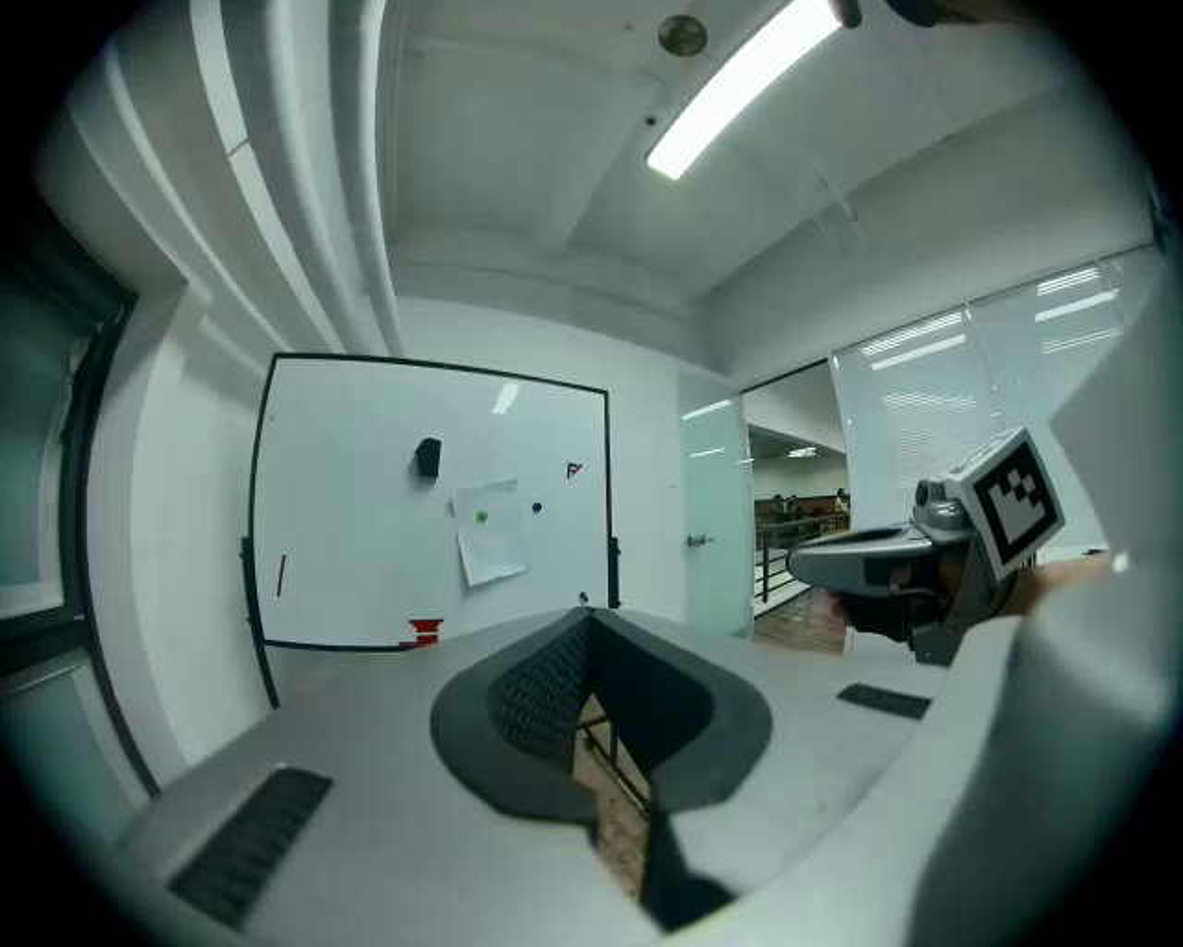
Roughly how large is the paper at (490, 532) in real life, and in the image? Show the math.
Physical size: about 29.6 cm
Opposite edges: (483, 487), (498, 578)
Size in the image = sqrt((498 - 483)^2 + (578 - 487)^2) = 92 px
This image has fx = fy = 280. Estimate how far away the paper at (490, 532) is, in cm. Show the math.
Distance = focal length * physical size / size in the image = 280 * 29.6 / 92 = 90.1 cm
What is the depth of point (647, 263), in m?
2.351
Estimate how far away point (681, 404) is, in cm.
226.9
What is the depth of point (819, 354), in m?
1.883
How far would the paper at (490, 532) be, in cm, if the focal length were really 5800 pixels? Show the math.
Distance = focal length * physical size / size in the image = 5800 * 29.6 / 92 = 1866.1 cm
